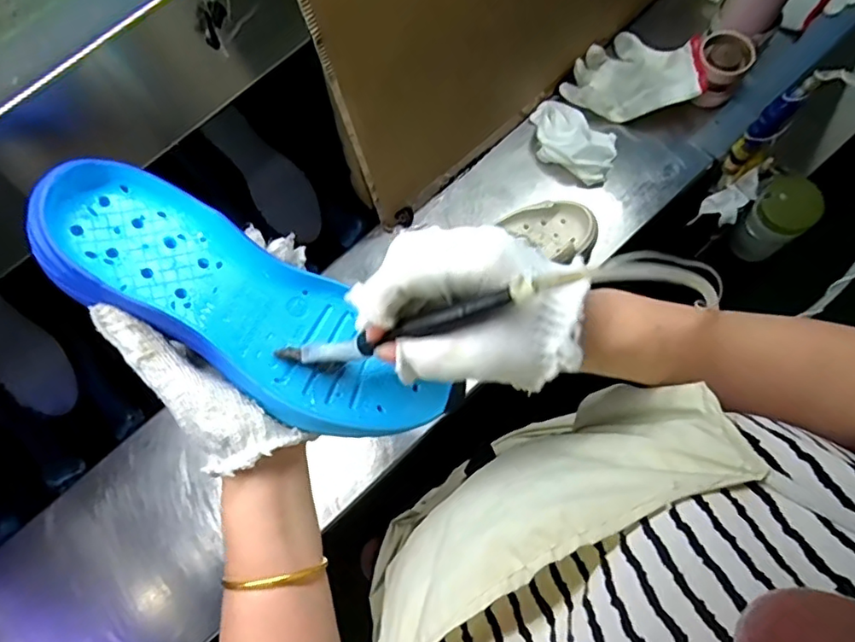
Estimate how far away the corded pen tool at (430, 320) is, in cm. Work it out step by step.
Opposite edges: (288, 361), (586, 275)
Physical span parallel to the image plane ≈ 17.1 cm
Span in the image = sqrt((586 - 288)^2 + (361 - 275)^2) = 310 px
Focal length ≈ 580 px
Depth = focal length * physical span / span in the image = 580 * 17.1 / 310 = 32.0 cm
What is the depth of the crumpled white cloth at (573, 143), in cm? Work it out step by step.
Opposite edges: (528, 119), (612, 163)
Physical span parallel to the image plane ≈ 12.3 cm
Span in the image = sqrt((612 - 528)^2 + (163 - 119)^2) = 95 px
Depth = focal length * physical span / span in the image = 580 * 12.3 / 95 = 75.1 cm
